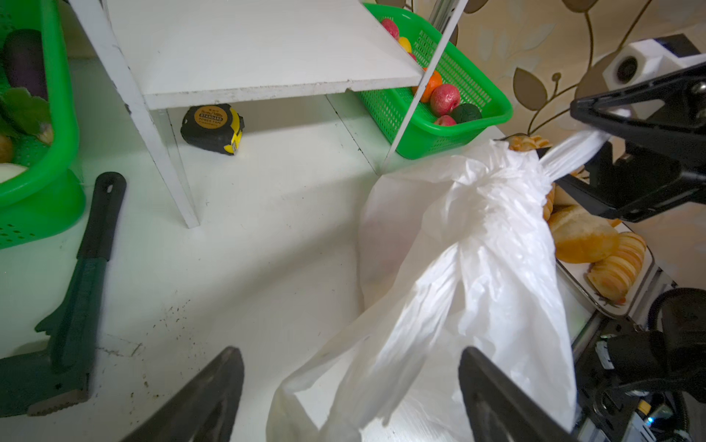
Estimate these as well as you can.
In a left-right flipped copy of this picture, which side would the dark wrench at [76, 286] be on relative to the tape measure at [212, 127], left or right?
Right

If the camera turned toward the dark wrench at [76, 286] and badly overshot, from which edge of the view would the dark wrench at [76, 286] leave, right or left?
Right

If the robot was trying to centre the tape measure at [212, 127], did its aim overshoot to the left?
No

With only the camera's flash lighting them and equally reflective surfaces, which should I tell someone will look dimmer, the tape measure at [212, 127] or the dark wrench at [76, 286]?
The tape measure

